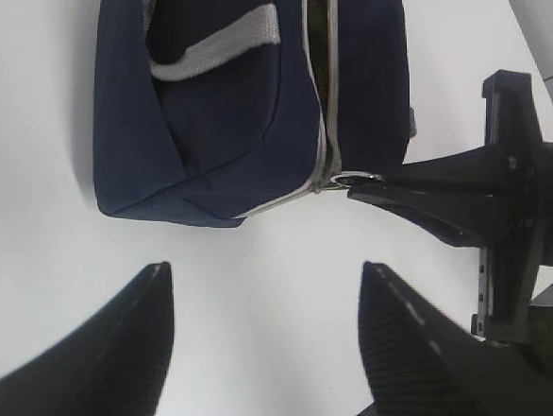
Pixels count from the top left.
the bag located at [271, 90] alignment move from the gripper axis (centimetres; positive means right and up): 0.6, 3.4
